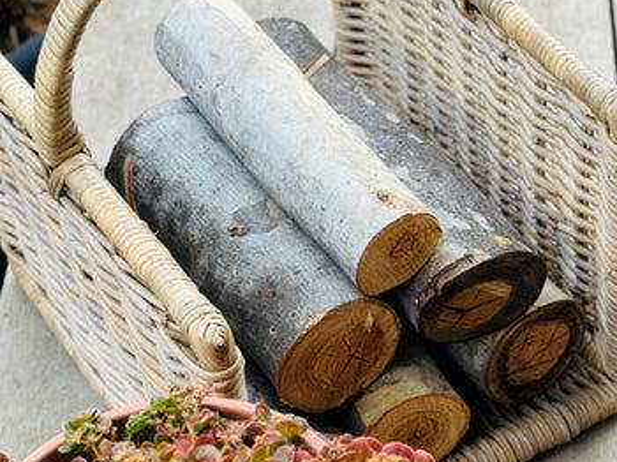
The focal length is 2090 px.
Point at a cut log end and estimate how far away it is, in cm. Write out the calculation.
Pixel: (480, 297)
Endpoints: (418, 325), (545, 267)
Apparent span = sqrt((545 - 418)^2 + (325 - 267)^2) = 140 px
True span: about 10.5 cm
Depth = focal length * true span / apparent span = 2090 * 10.5 / 140 = 156.8 cm
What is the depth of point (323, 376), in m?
1.55
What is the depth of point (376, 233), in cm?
150.8
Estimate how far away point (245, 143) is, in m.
1.60
